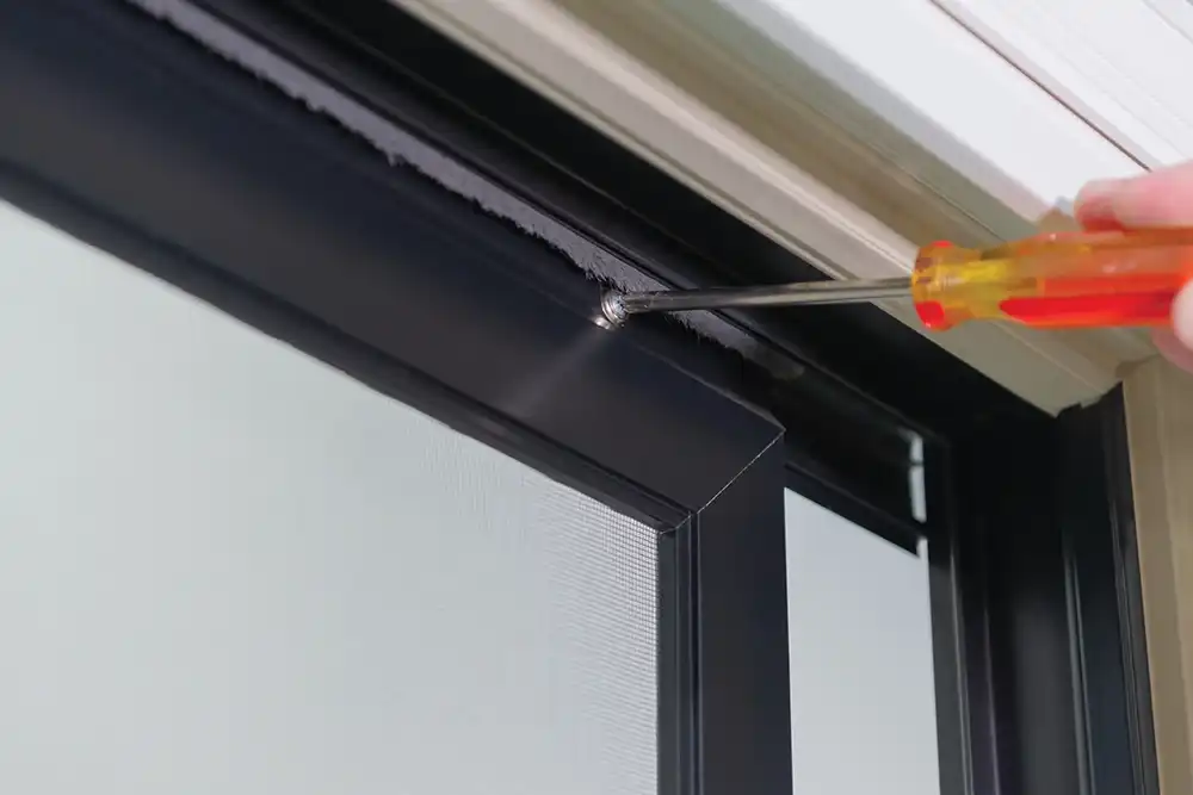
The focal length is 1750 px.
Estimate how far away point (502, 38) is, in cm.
53.3
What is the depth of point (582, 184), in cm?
58.7
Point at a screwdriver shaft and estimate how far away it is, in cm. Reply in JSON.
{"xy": [754, 296], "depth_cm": 55.9}
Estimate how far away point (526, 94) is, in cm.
55.5
